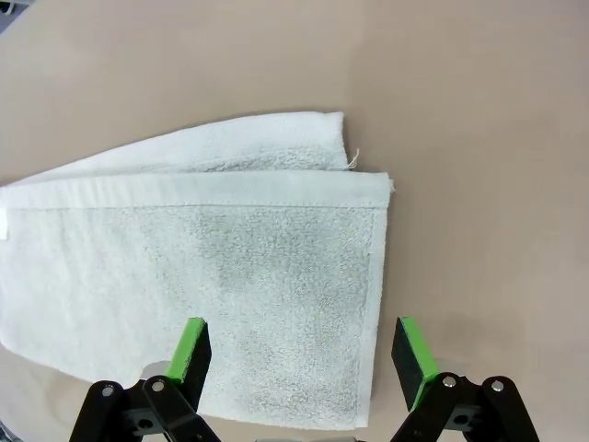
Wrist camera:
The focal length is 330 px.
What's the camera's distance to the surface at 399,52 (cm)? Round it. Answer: Looks like 12cm.
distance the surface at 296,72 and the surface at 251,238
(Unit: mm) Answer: Roughly 82mm in a straight line.
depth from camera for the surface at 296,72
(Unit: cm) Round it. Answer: Estimated at 14cm.
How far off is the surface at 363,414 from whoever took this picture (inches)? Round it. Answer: Roughly 7in.
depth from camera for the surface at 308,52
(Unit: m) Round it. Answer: Depth: 0.13m.
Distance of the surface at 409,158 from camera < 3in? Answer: no
